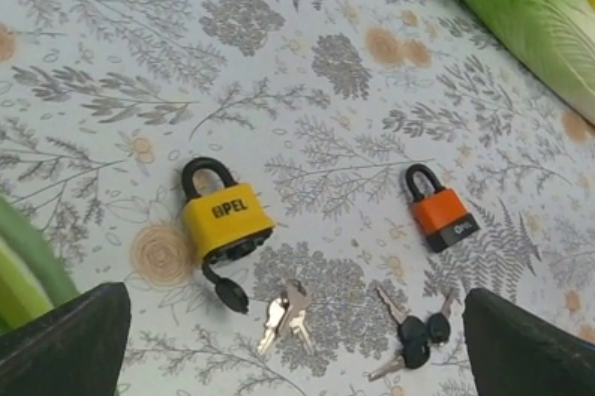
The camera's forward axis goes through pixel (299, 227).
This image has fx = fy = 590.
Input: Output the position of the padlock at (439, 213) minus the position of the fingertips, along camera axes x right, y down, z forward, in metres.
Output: (0.110, -0.029, 0.310)
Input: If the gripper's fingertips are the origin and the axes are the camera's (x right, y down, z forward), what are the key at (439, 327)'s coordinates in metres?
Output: (0.106, 0.057, 0.291)
